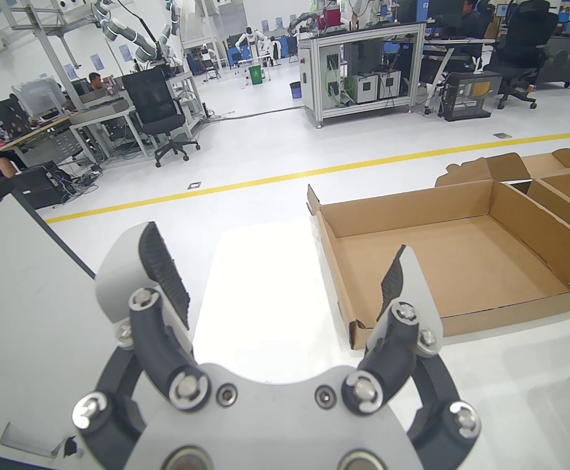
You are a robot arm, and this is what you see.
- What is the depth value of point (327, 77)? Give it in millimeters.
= 2779
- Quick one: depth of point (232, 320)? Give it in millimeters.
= 342
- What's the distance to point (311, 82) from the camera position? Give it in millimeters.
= 2761
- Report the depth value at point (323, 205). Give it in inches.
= 16.5
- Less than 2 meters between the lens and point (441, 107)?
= No
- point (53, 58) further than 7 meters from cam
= No
